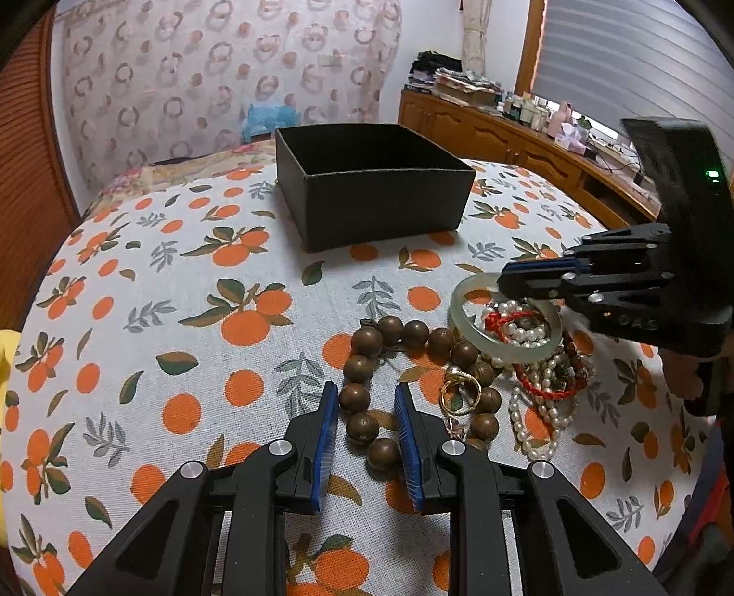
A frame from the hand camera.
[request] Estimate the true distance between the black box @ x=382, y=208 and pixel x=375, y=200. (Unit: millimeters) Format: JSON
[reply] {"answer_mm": 9}
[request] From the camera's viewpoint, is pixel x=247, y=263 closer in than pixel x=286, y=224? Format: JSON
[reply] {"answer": true}
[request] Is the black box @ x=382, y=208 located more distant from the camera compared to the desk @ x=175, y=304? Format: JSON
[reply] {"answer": true}
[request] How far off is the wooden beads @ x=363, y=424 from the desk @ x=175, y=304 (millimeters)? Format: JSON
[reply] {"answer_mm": 134}
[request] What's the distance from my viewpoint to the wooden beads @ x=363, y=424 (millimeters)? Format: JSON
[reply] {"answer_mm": 111}
